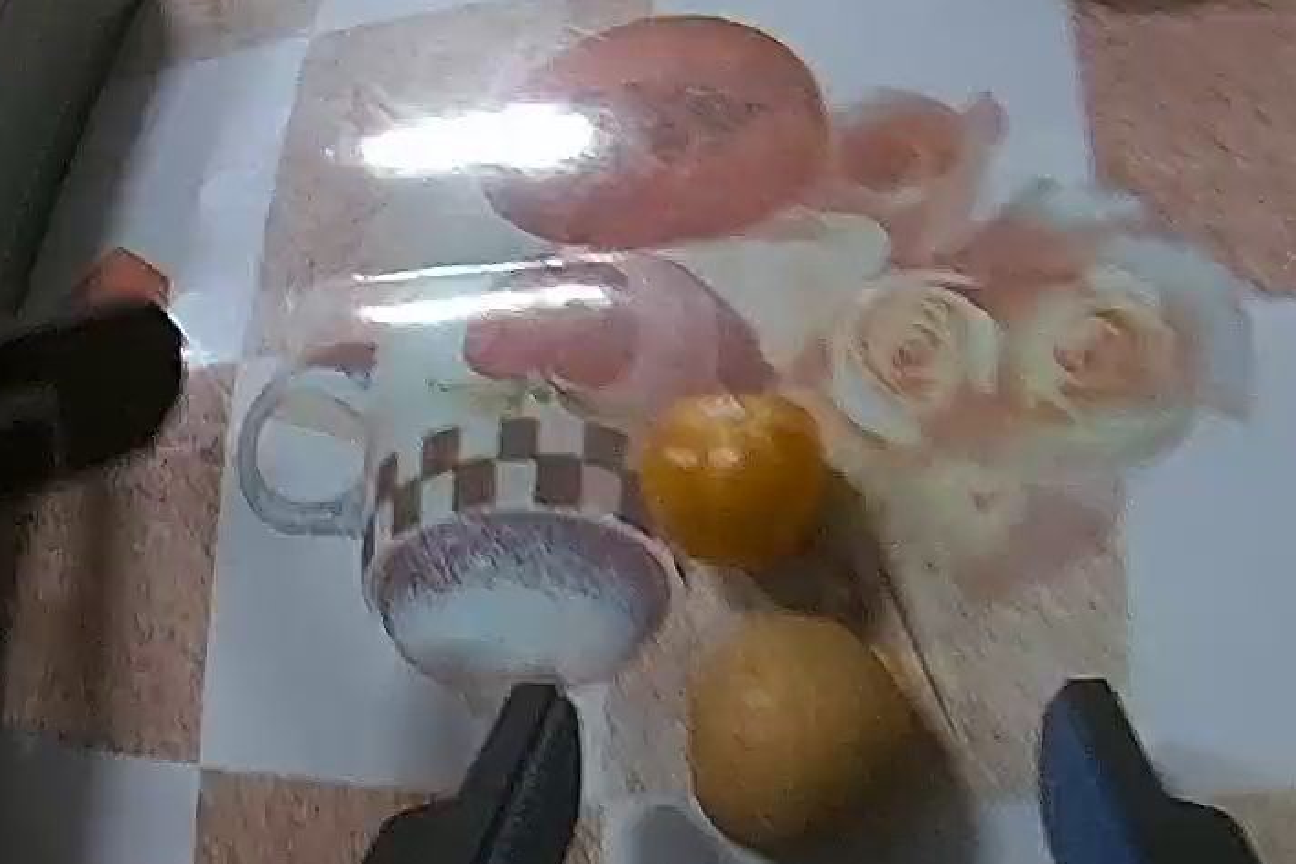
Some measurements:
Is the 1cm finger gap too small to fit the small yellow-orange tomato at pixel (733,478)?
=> Yes.
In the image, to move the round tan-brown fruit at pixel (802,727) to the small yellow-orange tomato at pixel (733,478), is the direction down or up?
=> up
